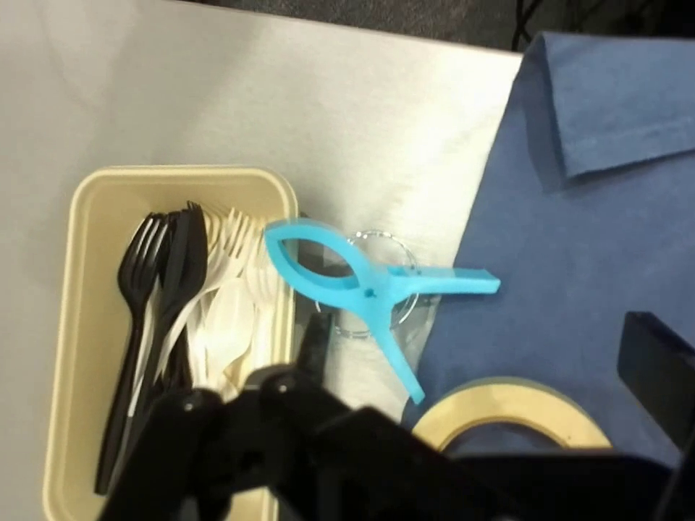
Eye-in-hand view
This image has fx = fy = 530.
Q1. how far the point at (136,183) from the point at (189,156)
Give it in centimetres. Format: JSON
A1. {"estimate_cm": 5.4}

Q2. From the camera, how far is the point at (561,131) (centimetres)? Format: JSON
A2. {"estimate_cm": 25.7}

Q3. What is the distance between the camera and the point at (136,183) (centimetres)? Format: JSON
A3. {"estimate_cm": 31.2}

